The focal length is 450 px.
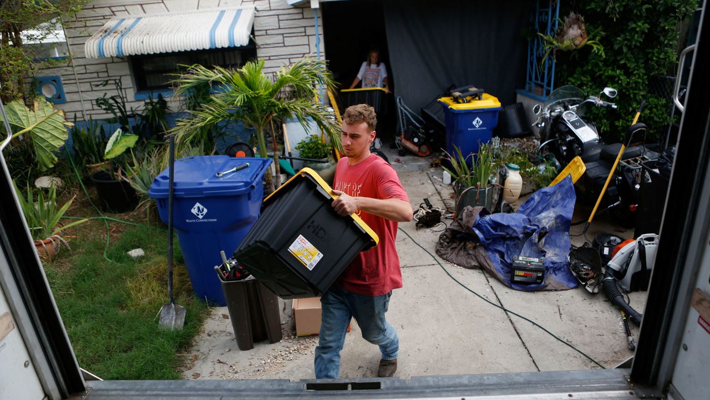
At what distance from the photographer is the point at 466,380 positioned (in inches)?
75.8

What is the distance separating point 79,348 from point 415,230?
354 centimetres

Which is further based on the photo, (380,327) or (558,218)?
(558,218)

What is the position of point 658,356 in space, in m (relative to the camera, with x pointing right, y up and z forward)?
(1.18, -0.61, 1.77)

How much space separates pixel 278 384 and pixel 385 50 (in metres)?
10.2

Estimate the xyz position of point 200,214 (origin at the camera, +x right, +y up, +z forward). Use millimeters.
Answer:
(-1240, -114, 3648)

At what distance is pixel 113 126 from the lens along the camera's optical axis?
7.57 m

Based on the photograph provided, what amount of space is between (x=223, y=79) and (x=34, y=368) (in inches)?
149

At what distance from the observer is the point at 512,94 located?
28.1 feet

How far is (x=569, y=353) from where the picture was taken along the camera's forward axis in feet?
11.0

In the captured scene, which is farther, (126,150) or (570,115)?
(126,150)

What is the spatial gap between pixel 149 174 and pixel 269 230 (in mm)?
4277

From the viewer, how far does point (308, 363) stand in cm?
334

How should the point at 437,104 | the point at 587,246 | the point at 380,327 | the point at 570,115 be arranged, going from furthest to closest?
the point at 437,104 → the point at 570,115 → the point at 587,246 → the point at 380,327

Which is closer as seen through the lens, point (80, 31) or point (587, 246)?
point (587, 246)

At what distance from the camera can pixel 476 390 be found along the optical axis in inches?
73.5

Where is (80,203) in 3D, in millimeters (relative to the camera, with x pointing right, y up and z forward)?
(-3871, -43, 6414)

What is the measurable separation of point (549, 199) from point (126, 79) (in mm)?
6765

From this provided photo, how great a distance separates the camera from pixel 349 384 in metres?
1.93

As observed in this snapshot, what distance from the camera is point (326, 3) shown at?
396 inches

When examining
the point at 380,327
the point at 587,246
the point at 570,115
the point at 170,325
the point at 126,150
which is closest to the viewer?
the point at 380,327

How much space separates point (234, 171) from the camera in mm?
3820

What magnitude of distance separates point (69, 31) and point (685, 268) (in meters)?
8.60
